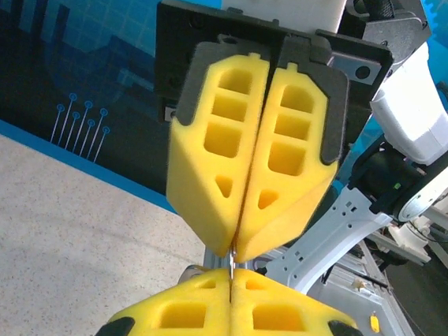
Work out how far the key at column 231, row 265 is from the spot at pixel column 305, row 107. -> Approximately 5.7 cm
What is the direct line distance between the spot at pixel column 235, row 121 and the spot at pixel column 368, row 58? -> Approximately 7.7 cm
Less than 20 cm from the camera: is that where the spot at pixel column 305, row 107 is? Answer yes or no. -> Yes
